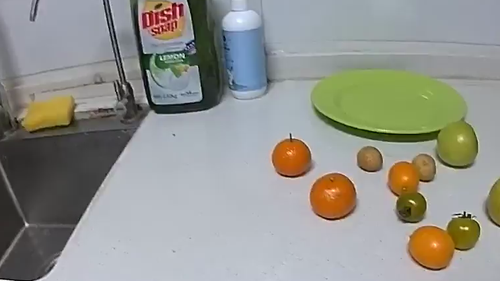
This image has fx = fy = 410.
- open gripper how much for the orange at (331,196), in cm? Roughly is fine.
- 4 cm
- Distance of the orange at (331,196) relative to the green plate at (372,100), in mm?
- 272 mm
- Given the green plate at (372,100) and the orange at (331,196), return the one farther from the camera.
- the green plate
